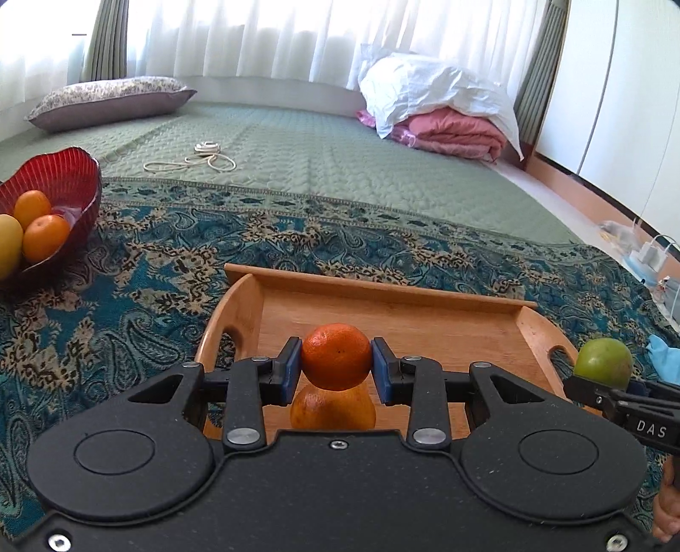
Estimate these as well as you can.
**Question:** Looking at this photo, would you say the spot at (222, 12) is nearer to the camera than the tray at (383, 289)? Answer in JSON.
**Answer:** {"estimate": false}

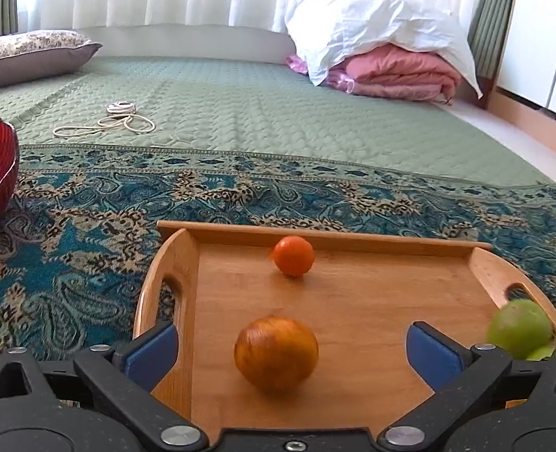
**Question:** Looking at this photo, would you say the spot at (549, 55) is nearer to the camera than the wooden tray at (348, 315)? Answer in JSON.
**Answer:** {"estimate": false}

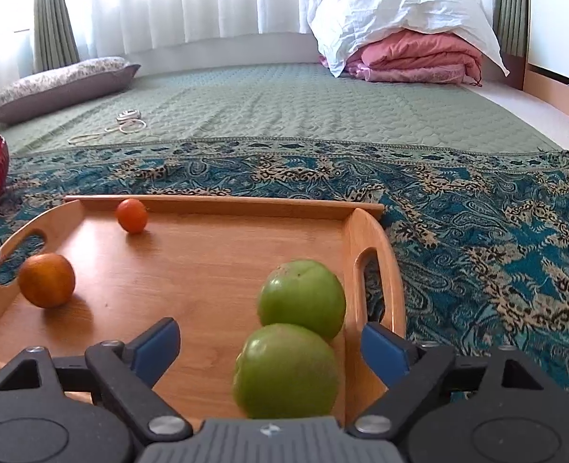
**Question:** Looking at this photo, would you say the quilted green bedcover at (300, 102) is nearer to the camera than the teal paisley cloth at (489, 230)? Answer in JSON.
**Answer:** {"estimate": false}

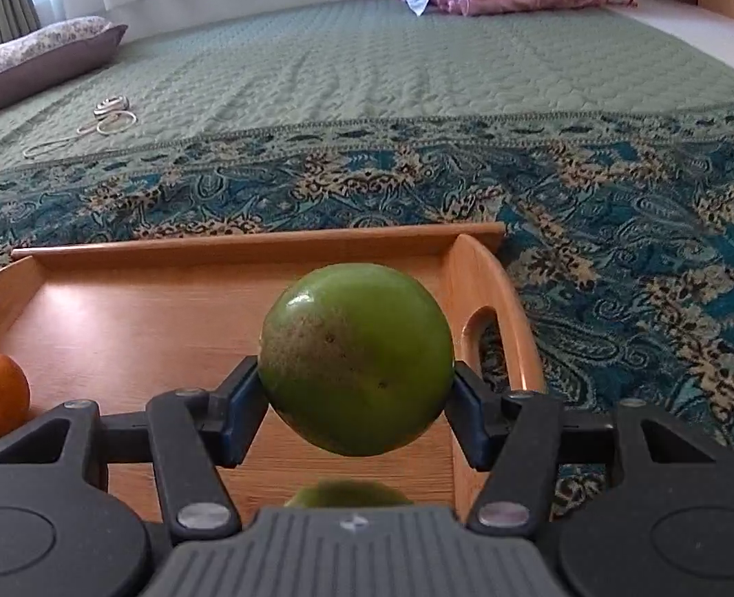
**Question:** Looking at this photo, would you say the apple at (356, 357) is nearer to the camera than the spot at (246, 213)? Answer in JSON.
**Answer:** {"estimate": true}

